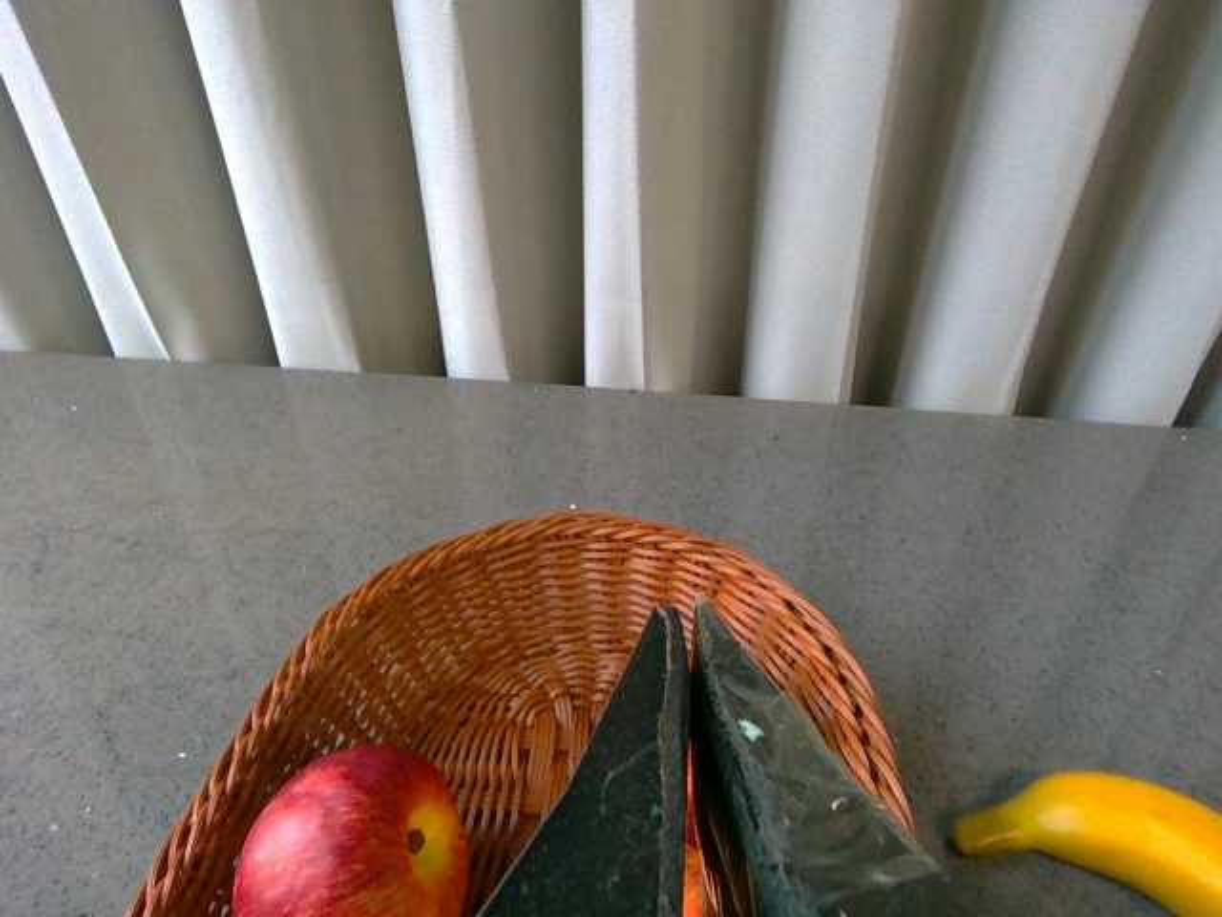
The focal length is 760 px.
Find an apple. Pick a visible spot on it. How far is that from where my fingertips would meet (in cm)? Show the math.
Where the fingertips would meet: at (675, 629), depth: about 10.2 cm
Apple: at (358, 839), depth: about 21.7 cm
Forward = object depth - fingertip depth = 21.7 - 10.2 = 11.5 cm
Right of the fingertips: about -8.1 cm
Down from the fingertips: about 8.5 cm
Straight-line distance = sqrt(forward^2 + right^2 + down^2) = sqrt(11.5^2 + (-8.1)^2 + 8.5^2) = 16.4 cm
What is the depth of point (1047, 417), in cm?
64.0
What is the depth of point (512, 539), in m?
0.363
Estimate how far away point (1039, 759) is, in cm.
34.4
